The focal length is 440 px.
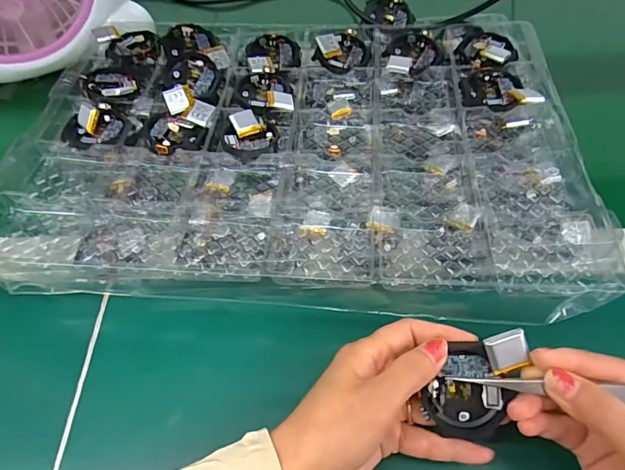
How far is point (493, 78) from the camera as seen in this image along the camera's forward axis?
1.285ft

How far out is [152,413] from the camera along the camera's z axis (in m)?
0.289

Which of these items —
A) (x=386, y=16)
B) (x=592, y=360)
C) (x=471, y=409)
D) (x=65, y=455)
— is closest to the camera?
(x=592, y=360)

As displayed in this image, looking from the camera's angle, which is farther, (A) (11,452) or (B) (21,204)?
(A) (11,452)

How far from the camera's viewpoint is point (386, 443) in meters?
0.251

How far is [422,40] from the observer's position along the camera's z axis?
42.6cm

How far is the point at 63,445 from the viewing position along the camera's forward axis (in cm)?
27.4

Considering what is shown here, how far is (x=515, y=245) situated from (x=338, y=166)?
0.478 ft

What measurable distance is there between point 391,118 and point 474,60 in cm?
10.3

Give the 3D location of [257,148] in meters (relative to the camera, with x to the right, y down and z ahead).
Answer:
(-0.045, -0.071, 0.355)

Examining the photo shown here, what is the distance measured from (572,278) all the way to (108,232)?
31.4 centimetres

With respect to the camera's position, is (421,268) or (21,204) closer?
(421,268)

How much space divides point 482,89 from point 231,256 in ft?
0.882

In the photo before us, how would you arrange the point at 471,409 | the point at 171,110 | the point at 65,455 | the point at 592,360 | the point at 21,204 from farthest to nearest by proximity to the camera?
the point at 171,110 > the point at 21,204 > the point at 65,455 > the point at 471,409 > the point at 592,360

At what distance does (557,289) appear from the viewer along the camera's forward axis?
263 mm

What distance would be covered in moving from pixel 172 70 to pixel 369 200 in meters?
0.229

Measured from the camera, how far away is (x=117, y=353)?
0.301m

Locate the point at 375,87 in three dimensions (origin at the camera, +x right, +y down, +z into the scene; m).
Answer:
(0.060, -0.140, 0.416)

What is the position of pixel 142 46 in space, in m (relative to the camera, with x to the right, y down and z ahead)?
(-0.170, -0.188, 0.435)

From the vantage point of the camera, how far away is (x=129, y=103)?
0.402 m

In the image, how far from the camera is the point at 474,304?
27.9 centimetres

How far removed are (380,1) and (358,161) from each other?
215mm

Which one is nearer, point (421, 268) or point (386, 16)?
point (421, 268)
